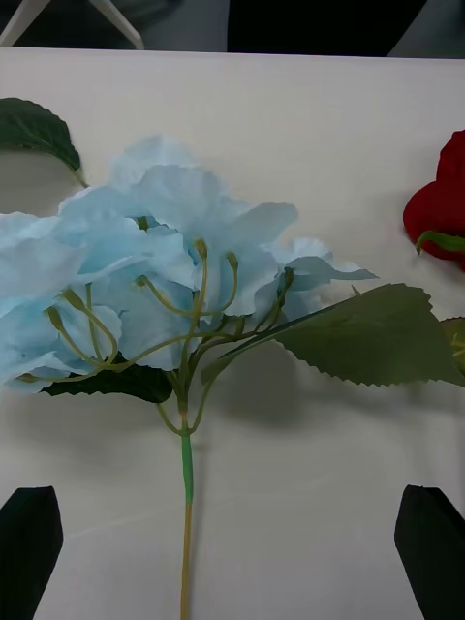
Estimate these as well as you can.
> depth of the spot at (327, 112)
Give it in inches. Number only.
10.3
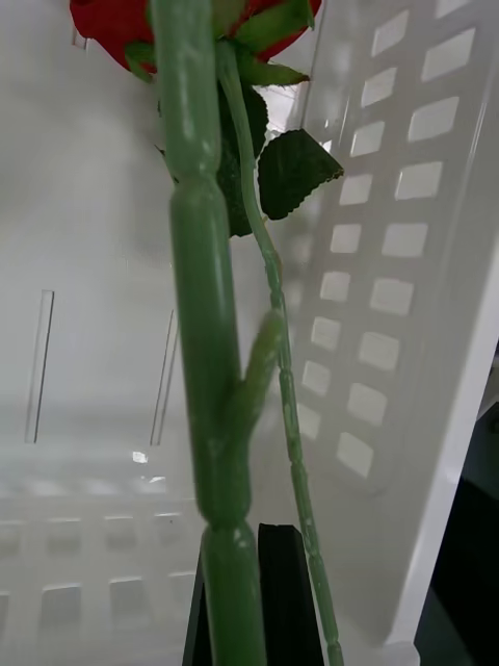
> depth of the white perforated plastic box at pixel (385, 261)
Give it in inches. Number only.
7.4
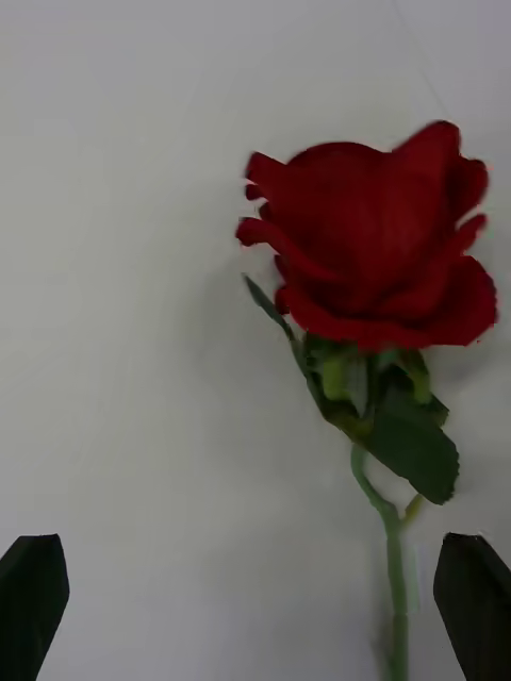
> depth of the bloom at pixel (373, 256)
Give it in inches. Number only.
5.1
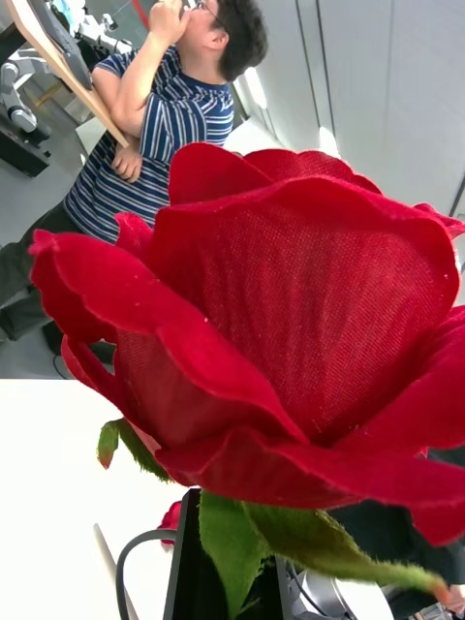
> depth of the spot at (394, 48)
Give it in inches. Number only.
113.5
